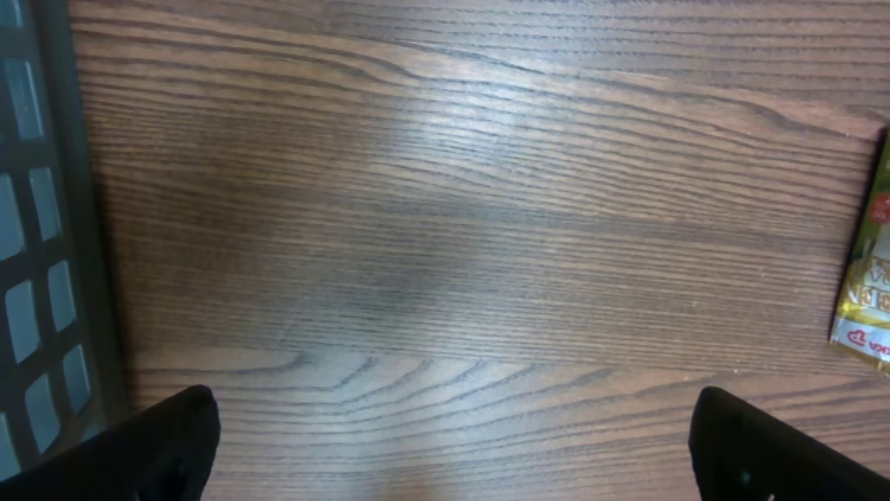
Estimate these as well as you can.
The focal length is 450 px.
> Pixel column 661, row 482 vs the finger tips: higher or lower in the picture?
lower
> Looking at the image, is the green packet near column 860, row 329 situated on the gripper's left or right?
right
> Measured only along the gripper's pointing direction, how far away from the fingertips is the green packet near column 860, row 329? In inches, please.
5.9in
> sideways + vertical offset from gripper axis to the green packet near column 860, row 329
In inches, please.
9.8in to the right, then 3.4in down
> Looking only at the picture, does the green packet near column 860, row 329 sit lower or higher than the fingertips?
higher
